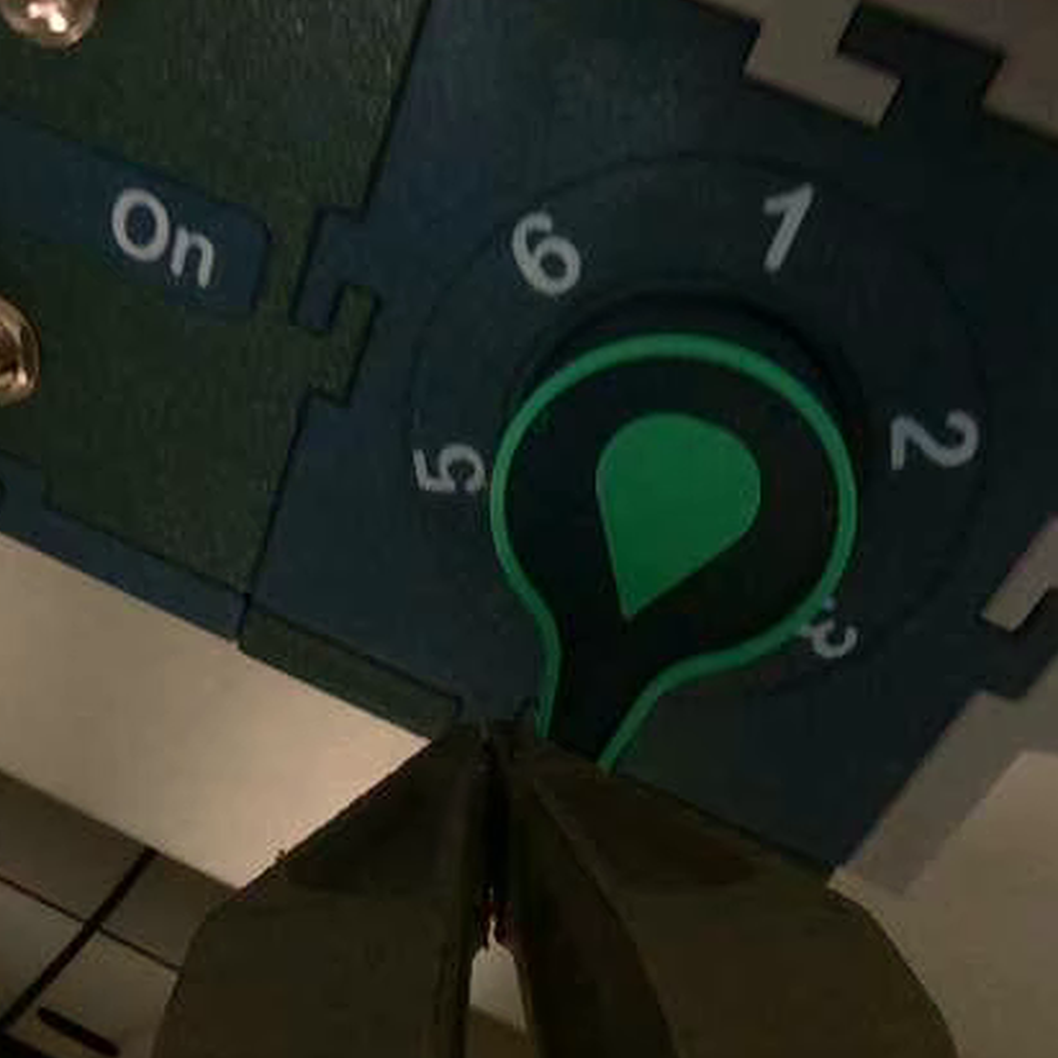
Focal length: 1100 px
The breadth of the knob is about 40mm.
